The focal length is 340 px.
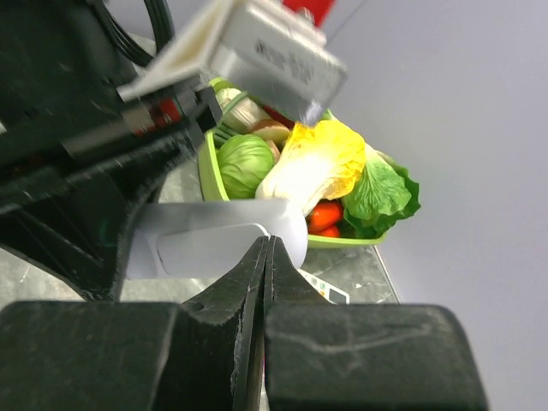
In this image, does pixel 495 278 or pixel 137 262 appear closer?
pixel 137 262

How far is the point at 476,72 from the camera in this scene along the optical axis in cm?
57.6

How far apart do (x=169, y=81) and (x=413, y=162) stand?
2.076 ft

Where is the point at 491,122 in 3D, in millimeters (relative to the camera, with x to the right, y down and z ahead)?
(356, -136, 563)

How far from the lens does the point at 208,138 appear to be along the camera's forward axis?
45.6 cm

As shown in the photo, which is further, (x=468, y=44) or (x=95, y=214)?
(x=468, y=44)

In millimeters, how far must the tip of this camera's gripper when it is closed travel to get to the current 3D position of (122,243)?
67

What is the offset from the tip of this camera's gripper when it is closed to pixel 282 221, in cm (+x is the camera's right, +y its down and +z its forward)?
(0.7, -1.0, 2.0)

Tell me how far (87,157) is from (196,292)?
0.326 meters

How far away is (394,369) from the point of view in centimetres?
3.0

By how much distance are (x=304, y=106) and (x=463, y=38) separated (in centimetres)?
62.8

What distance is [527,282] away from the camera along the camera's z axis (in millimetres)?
530

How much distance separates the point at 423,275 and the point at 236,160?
0.443 m

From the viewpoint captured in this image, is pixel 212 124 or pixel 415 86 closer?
pixel 212 124

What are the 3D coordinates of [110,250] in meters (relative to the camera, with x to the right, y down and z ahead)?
(-0.079, 0.022, 0.157)

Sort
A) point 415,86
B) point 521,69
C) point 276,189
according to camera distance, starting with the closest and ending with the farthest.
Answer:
point 276,189 < point 521,69 < point 415,86

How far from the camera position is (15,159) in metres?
0.120

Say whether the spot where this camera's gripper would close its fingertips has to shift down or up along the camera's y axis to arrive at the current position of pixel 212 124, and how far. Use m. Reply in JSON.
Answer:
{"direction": "up", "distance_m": 0.057}

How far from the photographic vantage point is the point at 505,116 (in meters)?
0.547

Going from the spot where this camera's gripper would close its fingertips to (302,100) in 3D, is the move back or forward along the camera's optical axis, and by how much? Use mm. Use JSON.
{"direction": "back", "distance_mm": 39}

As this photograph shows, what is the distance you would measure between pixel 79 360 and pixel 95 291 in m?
0.165

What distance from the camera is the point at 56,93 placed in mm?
121

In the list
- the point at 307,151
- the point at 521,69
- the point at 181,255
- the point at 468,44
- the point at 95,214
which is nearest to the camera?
the point at 95,214

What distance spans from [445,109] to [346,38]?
0.299m

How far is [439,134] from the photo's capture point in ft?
2.056

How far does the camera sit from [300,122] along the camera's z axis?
116mm

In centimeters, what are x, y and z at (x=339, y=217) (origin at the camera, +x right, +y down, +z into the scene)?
(9.8, 2.2, 55.9)
